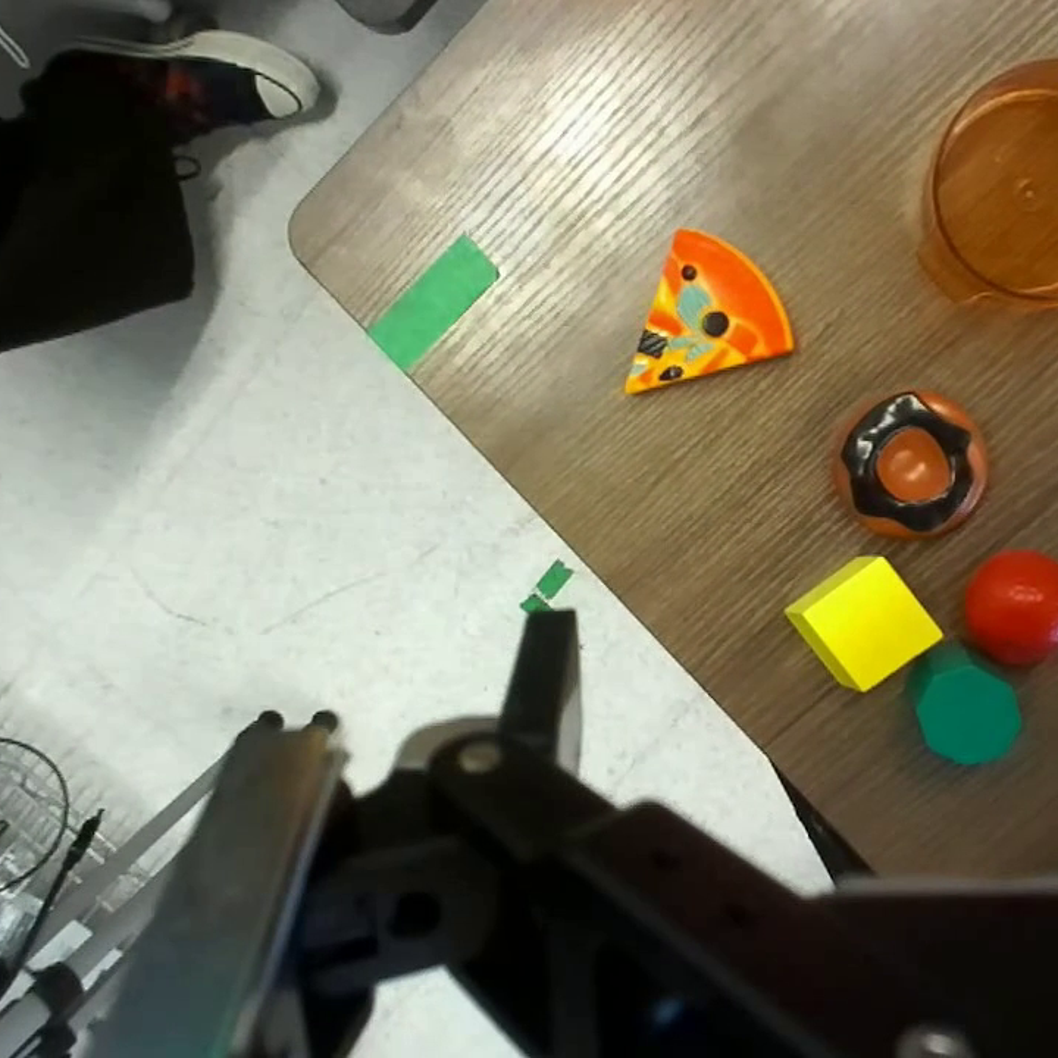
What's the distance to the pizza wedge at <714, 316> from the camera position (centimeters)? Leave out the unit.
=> 42.2
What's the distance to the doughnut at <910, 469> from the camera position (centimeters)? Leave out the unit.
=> 41.5
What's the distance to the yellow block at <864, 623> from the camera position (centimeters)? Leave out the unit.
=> 42.3
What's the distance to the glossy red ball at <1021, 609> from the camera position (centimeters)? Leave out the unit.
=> 40.8
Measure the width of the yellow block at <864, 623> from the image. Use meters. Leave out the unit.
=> 0.046
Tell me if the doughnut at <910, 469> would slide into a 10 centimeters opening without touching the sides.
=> Yes.
